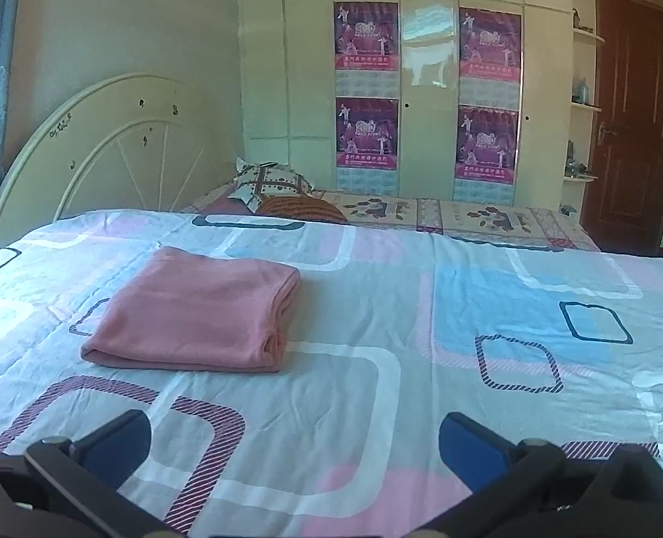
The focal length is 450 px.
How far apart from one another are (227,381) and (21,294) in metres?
0.465

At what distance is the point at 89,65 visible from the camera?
4.396ft

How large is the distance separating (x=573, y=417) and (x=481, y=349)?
14.9 centimetres

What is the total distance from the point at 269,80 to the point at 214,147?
2.234 feet

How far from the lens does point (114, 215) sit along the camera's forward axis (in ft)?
3.260

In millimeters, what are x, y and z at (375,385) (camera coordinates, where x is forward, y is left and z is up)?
(474, -49, -126)

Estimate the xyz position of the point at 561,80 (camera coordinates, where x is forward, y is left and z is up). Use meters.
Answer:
(2.361, -1.447, 1.209)

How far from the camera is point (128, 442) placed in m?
0.107

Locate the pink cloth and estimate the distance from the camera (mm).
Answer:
(197, 311), 555 mm

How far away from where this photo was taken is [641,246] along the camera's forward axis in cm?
304.8

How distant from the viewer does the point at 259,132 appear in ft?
9.215

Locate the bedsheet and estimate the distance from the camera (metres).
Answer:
(367,323), 0.592 metres

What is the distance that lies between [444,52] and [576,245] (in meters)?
1.430

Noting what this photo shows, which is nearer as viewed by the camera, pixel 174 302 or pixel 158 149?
pixel 174 302

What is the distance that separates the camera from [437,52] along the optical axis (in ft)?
8.000

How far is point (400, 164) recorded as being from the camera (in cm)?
275.1

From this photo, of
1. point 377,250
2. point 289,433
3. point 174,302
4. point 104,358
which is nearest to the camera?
point 289,433

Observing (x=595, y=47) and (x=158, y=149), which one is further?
(x=595, y=47)

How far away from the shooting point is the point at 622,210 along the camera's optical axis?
3.007 meters
